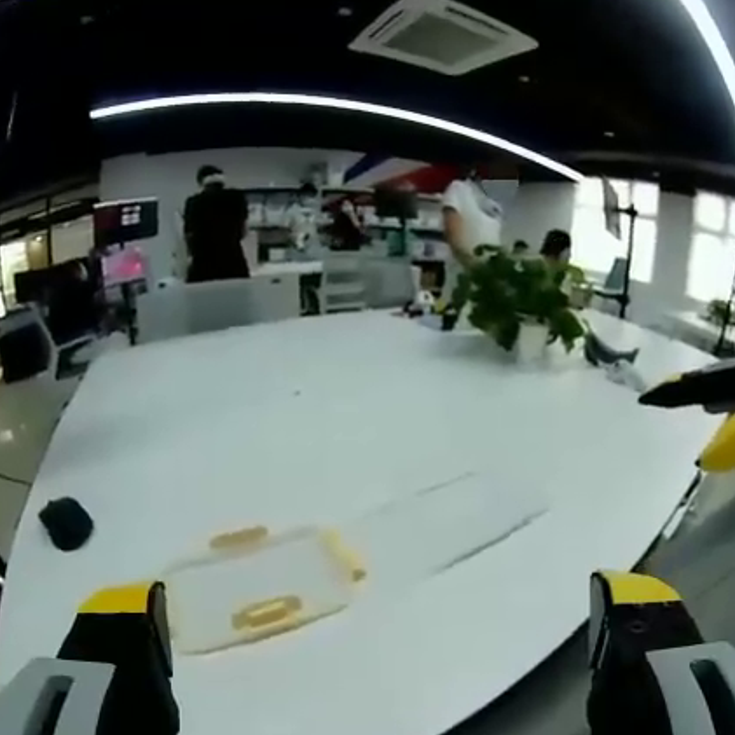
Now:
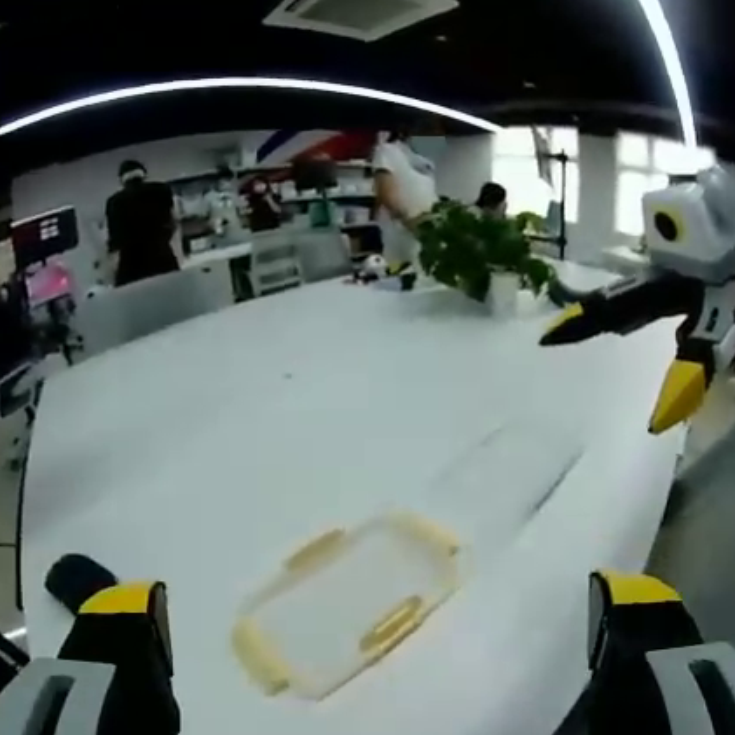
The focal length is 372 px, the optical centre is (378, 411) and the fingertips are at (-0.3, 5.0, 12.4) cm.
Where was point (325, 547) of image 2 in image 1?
[249, 539]
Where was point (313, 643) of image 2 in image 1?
[207, 610]
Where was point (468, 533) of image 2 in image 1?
[380, 564]
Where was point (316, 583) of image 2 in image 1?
[230, 567]
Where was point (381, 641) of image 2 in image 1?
[255, 625]
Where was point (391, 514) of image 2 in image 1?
[320, 528]
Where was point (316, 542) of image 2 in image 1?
[240, 532]
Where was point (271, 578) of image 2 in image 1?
[196, 552]
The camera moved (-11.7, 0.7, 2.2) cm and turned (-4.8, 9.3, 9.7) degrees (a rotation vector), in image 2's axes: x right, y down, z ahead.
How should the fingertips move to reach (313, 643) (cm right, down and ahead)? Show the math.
In image 1: (207, 610)
Lens distortion: too large to triangulate
Depth ≈ 24.4 cm
Right of the camera ≈ -5.0 cm
Down from the camera ≈ 18.0 cm
From the fingertips = (right, down, depth) - fingertips = (-5.0, 18.0, 24.4) - (-0.3, 5.0, 12.4) = (-4.7, 13.0, 12.0) cm
If I closed now, would that point be between the fingertips? no
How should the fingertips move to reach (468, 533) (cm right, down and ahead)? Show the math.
In image 1: (380, 564)
Lens distortion: small
Without the rotation = (380, 564) rotated by (4.8, -9.3, -9.7) degrees = (343, 532)
Disparity in x = 343 - 468 = -125 px
Pixels from centre = 343 - 378 = -35 px
Depth = (focal length · move right - pixels from centre · move ahead) / disparity = (372 · (-11.7) - (-35) · 2.2) / (-125) = (-4352.4 - (-77)) / (-125) = -4275.4 / (-125) = 34.2 cm
Right of the camera ≈ 8.8 cm
Down from the camera ≈ 11.9 cm
From the fingertips = (right, down, depth) - fingertips = (8.8, 11.9, 34.2) - (-0.3, 5.0, 12.4) = (9.1, 6.9, 21.8) cm
If I closed now, would that point be between the fingertips? no
